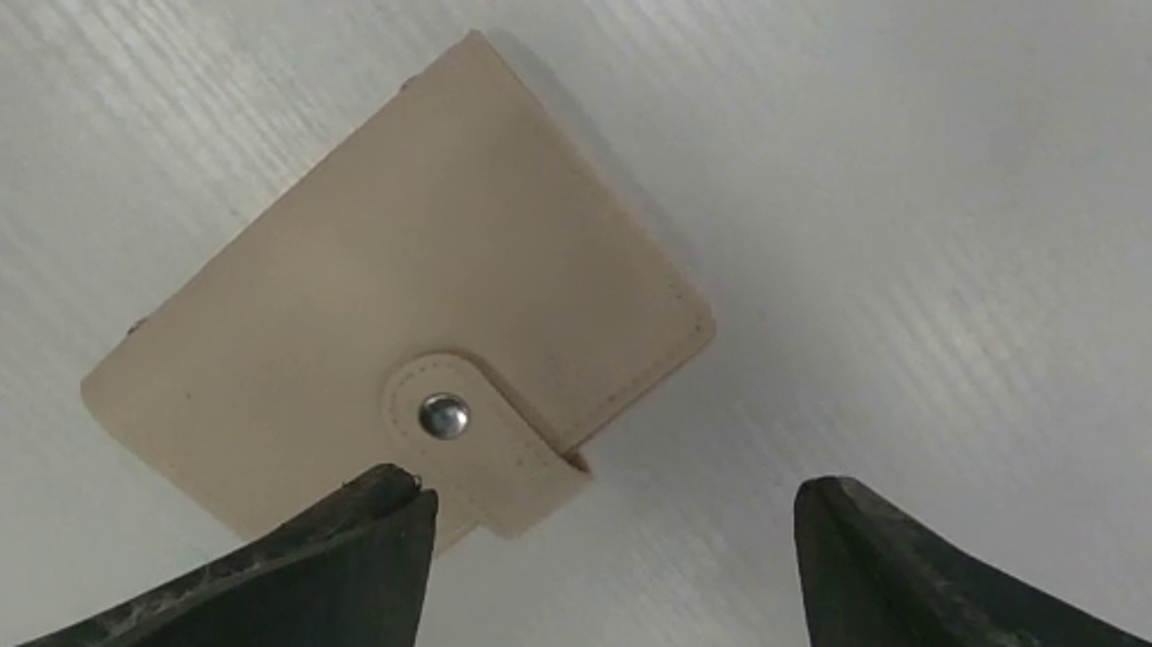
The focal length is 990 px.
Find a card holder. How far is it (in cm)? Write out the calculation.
Pixel: (398, 308)
Edge pixels: (226, 524), (612, 181)
Size in the image = sqrt((612 - 226)^2 + (524 - 181)^2) = 516 px
Physical size: about 11.4 cm
Distance from the camera = focal length * physical size / size in the image = 990 * 11.4 / 516 = 21.9 cm
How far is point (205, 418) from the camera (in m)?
0.211
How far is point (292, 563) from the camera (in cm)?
9.9
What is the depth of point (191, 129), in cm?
19.0
